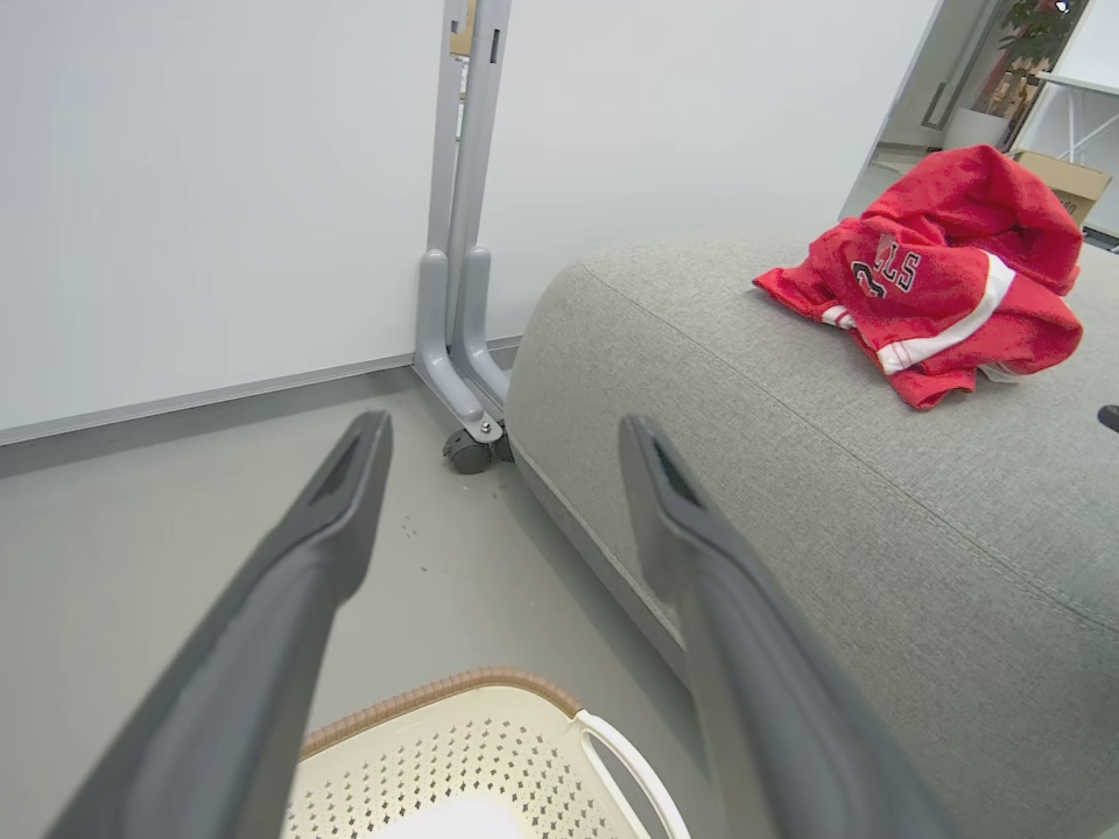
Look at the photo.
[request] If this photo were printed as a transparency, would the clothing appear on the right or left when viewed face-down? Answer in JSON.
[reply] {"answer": "left"}
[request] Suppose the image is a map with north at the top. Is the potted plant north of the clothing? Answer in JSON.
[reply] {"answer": "yes"}
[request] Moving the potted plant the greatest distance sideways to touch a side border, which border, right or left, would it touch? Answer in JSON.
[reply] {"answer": "left"}
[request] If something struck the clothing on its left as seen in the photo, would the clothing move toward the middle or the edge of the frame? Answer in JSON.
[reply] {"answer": "the edge"}
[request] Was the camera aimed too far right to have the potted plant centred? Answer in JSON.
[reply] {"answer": "no"}
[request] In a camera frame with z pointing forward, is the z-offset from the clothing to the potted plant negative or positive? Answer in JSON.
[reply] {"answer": "positive"}
